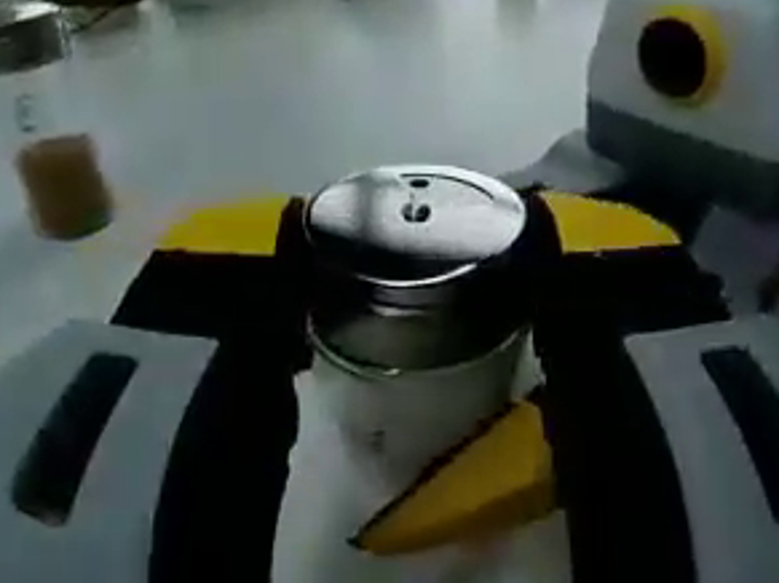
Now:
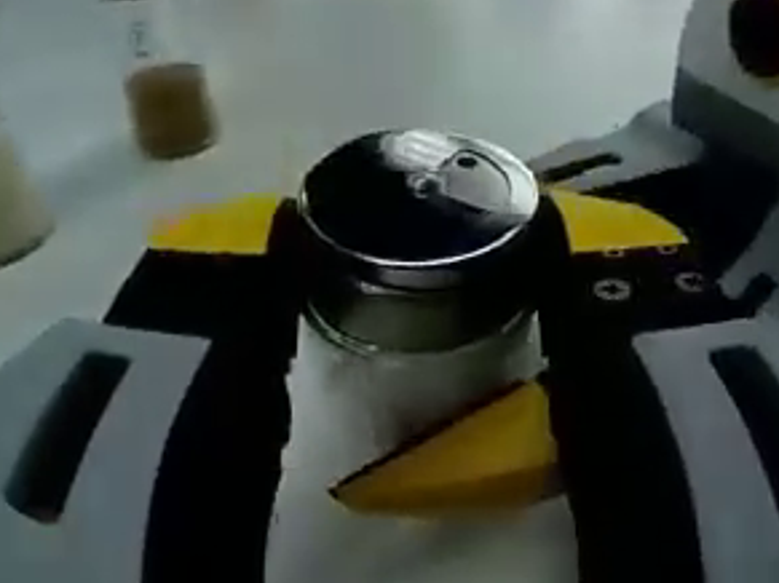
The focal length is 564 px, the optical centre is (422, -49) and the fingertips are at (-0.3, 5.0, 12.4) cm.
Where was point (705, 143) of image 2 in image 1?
[623, 165]
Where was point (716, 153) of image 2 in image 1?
[636, 173]
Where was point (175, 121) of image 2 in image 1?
[71, 198]
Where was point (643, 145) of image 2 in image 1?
[567, 172]
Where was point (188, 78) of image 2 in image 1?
[79, 151]
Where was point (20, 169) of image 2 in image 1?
out of view
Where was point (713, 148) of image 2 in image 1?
[632, 169]
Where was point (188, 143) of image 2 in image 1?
[87, 221]
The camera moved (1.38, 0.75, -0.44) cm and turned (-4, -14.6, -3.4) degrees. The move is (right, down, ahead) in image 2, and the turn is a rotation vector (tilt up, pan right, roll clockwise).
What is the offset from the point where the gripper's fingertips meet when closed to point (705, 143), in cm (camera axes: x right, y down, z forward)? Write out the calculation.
Same point in image 1: (623, 165)
Lens distortion: too large to triangulate
Depth ≈ 14.5 cm
Right of the camera ≈ 8.4 cm
Down from the camera ≈ 5.7 cm
Offset = (right, down, depth) - fingertips = (8.4, 5.7, 14.5) - (-0.3, 5.0, 12.4) = (8.7, 0.7, 2.1) cm
Between the fingers? no
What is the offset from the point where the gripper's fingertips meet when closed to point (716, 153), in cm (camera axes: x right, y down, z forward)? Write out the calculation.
Same point in image 1: (636, 173)
Lens distortion: too large to triangulate
Depth ≈ 13.9 cm
Right of the camera ≈ 8.5 cm
Down from the camera ≈ 5.8 cm
Offset = (right, down, depth) - fingertips = (8.5, 5.8, 13.9) - (-0.3, 5.0, 12.4) = (8.8, 0.8, 1.5) cm
Between the fingers? no
